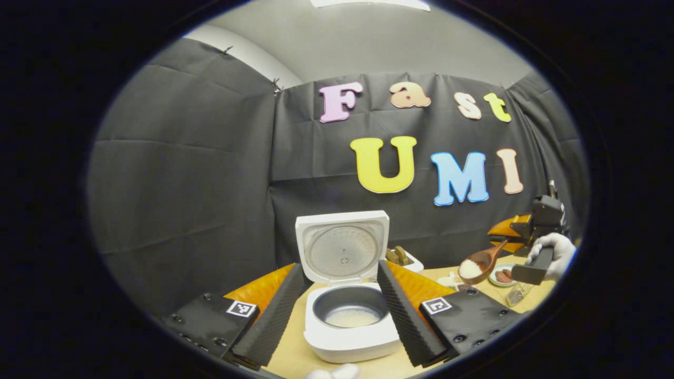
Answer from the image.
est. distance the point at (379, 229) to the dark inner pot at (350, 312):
0.37 m.
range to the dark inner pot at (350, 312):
0.44 m.
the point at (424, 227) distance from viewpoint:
0.82 m.
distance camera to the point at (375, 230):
0.46 m.
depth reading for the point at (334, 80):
0.98 m.
